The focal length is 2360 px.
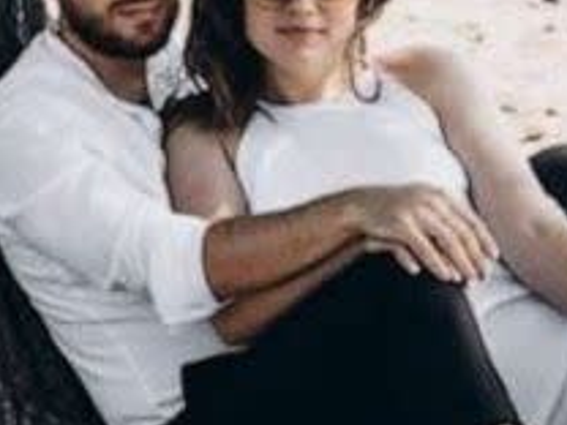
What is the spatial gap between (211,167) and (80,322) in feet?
1.27

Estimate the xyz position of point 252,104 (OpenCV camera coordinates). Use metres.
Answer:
(-0.06, -0.21, 4.59)

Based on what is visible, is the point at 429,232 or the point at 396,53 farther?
the point at 396,53

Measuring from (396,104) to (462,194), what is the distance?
23 cm

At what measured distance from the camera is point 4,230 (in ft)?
14.8

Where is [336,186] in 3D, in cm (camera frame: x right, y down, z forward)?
(10, -5, 455)

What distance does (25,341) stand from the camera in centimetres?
469

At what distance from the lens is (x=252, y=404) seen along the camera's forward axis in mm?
4351

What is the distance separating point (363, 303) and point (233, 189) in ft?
1.42

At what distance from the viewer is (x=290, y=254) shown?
13.7 feet

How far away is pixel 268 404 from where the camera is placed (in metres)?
4.33

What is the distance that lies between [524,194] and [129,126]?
0.78m

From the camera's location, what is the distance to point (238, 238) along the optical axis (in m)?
4.17

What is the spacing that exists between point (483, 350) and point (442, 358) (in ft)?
0.35

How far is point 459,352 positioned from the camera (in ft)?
13.5

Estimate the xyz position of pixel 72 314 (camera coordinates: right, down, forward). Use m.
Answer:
(-0.40, 0.20, 4.52)

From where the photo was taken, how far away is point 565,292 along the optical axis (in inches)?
178

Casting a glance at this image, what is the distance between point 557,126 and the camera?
325 inches

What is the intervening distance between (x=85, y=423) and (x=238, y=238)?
770 mm
